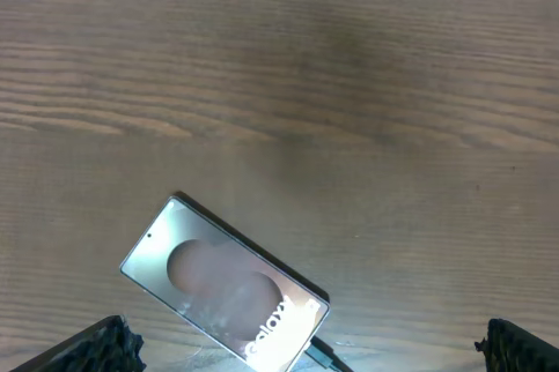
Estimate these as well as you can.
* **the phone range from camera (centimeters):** 30.9
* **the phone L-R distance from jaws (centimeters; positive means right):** -7.1
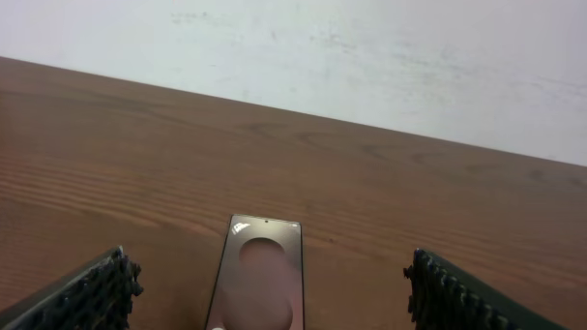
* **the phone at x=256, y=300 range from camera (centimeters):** 26.7
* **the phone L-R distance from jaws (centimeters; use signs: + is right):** -1.9
